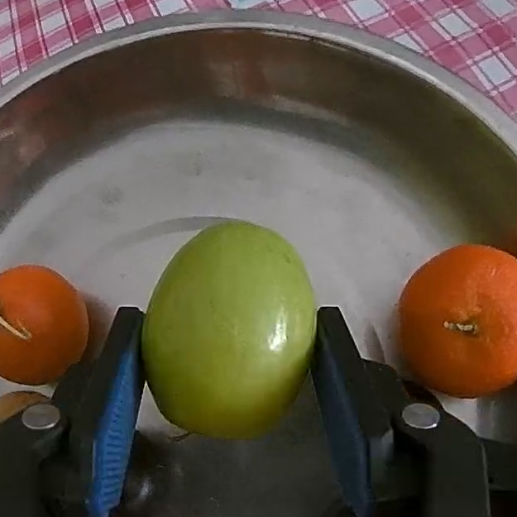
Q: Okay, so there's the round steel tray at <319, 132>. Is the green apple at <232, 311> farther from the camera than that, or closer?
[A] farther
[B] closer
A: [B] closer
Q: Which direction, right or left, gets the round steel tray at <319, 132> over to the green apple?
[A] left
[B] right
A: [A] left
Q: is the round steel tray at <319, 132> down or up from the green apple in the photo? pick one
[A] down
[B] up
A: [B] up
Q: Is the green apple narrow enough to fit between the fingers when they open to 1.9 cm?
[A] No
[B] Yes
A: [A] No
